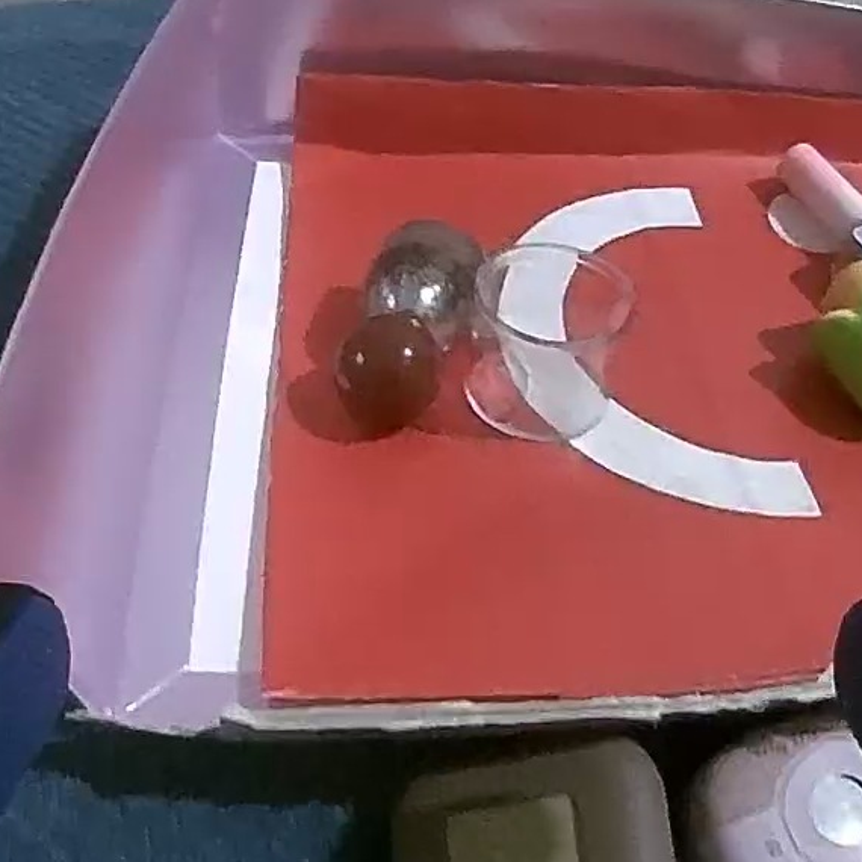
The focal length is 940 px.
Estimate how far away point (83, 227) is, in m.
0.182
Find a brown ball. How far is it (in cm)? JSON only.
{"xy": [390, 365], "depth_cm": 22.1}
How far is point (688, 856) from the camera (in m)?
0.146
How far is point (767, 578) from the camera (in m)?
0.204
